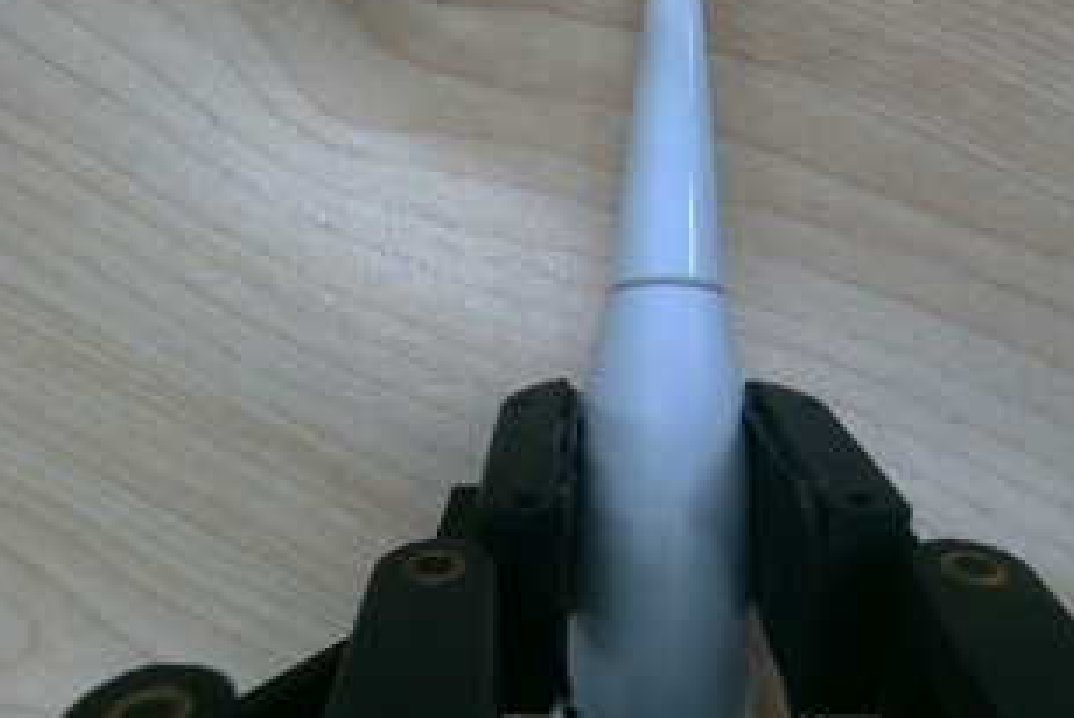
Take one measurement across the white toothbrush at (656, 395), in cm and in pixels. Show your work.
Actual size ≈ 1.8 cm
Opposite edges: (585, 395), (739, 395)
Size in pixels = 739 - 585 = 154 px
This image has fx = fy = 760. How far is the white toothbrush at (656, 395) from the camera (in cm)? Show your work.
Distance = focal length × actual size / size in pixels = 760 × 1.8 / 154 = 8.9 cm
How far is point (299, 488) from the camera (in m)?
0.115
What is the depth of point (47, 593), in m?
0.114
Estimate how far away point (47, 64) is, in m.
0.125
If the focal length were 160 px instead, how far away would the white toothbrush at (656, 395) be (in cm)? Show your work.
Distance = focal length × actual size / size in pixels = 160 × 1.8 / 154 = 1.9 cm
